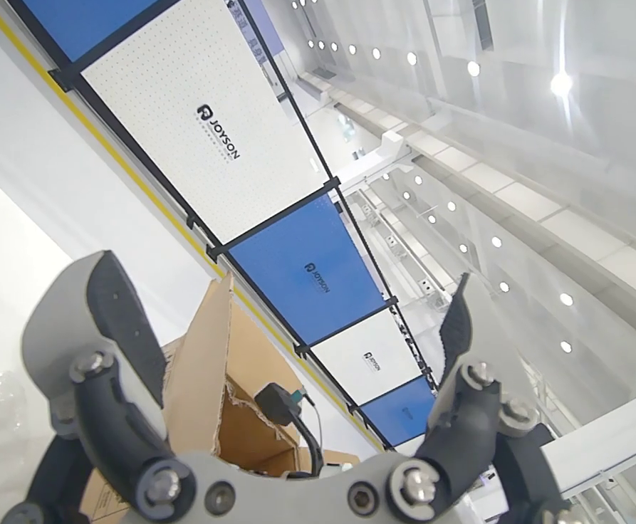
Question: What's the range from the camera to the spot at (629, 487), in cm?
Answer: Around 712 cm.

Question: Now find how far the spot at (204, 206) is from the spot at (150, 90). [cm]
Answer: Around 84 cm.

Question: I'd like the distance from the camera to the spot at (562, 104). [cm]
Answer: Around 646 cm.

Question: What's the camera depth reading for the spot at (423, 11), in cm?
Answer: Around 752 cm.

